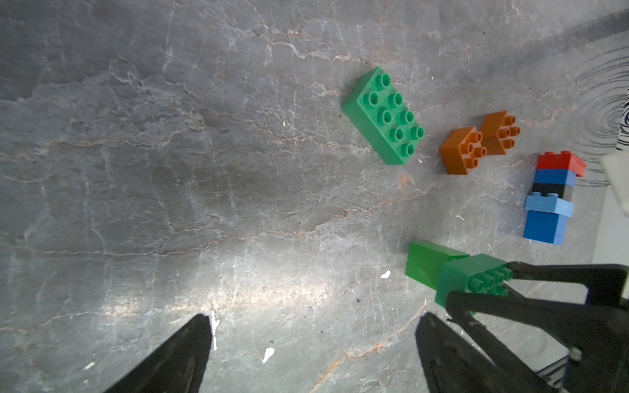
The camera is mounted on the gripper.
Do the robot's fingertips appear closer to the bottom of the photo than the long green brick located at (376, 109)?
yes
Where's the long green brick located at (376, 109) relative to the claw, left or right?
right
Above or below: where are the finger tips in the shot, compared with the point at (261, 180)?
below
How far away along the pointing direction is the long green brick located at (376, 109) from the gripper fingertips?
4 inches
